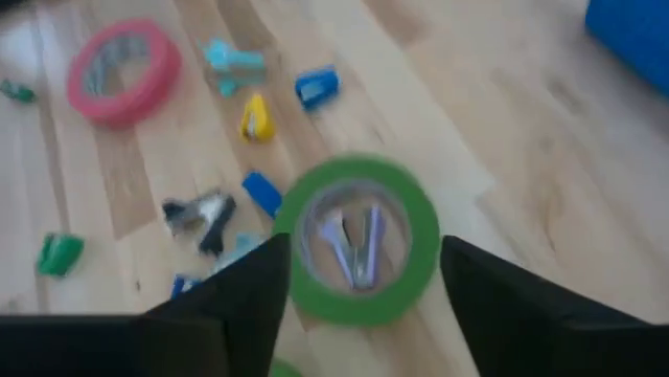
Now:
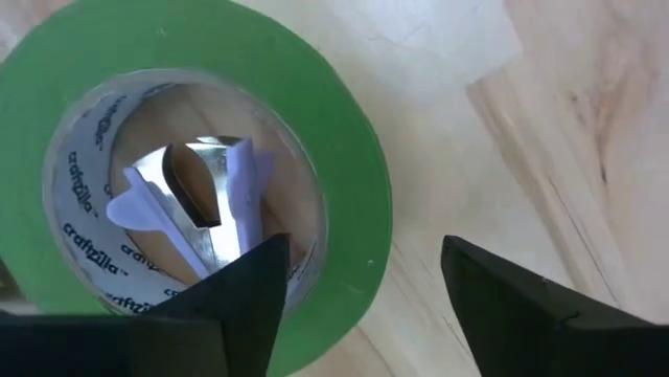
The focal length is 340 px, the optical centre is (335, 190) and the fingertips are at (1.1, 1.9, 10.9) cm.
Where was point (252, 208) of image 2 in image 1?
[377, 239]
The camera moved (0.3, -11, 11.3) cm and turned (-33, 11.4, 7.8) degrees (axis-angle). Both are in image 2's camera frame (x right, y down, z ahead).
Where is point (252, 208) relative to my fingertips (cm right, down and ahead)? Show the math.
Match in image 1: (377, 239)
Lens distortion: small
With the camera's turn undone = (377, 239) rotated by (33, -11.4, -7.8) degrees = (300, 31)
Disparity in y = 31 − 208 = -177 px
Pixels from centre = 31 − 190 = -159 px
Depth = (focal length × move down − pixels from centre × move ahead) ÷ disparity = (340 × (-11) − (-159) × 11.3) ÷ (-177) = (-3740 − (-1796.7)) ÷ (-177) = -1943.3 ÷ (-177) = 11.0 cm
Right of the camera = (x − centre x) × depth ÷ focal length = (252 − 335) × 11.0 ÷ 340 = -2.7 cm
Down from the camera = (y − centre y) × depth ÷ focal length = (208 − 190) × 11.0 ÷ 340 = 0.6 cm
From the fingertips = (right, down, depth) − fingertips = (-2.7, 0.6, 11.0) − (1.1, 1.9, 10.9) = (-3.8, -1.3, 0.1) cm
Between the fingers? maybe
